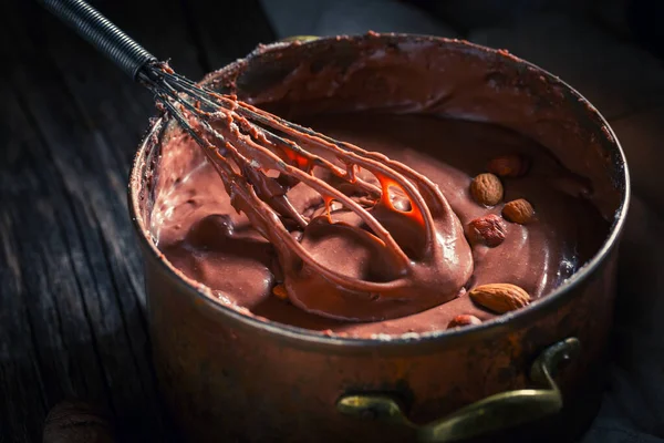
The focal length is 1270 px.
[INFO] the whole almond @ (499, 297) distance from viewpoint: 0.49 metres
[INFO] distance camera to the pot rim: 0.44 metres
[INFO] depth to the spot at pixel (489, 364): 0.46 metres
[INFO] farthest of the spot at pixel (31, 374) and the spot at pixel (402, 315): the spot at pixel (31, 374)
